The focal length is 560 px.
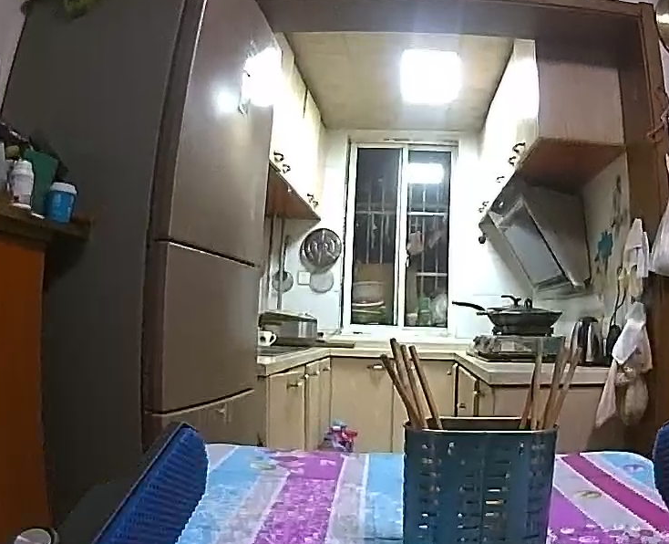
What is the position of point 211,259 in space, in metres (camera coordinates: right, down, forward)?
(-0.290, -0.028, 1.306)

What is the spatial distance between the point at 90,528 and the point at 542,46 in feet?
7.48

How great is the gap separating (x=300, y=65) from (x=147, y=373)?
232.4 cm

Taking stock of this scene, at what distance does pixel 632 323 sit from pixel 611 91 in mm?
930

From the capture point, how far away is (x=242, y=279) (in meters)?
1.50

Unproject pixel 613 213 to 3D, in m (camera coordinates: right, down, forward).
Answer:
(1.148, -0.243, 2.113)

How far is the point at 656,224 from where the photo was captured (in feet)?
5.37

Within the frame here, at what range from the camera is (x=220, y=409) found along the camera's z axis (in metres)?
1.32

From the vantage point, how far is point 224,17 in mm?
1259

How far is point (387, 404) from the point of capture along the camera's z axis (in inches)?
132.42

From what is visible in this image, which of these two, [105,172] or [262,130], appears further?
[262,130]

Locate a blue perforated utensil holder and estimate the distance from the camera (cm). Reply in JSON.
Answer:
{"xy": [480, 493], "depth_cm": 48.5}

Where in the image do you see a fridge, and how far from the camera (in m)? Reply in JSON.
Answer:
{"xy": [202, 222], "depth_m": 1.245}

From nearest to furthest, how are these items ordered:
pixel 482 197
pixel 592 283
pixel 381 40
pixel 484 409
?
pixel 484 409, pixel 592 283, pixel 381 40, pixel 482 197

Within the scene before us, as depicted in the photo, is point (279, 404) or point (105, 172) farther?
point (279, 404)

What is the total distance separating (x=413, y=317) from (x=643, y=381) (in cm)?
240.5

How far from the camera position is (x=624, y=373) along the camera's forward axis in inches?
64.56

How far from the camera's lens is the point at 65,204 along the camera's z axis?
1060mm

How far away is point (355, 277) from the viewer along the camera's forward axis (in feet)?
13.24
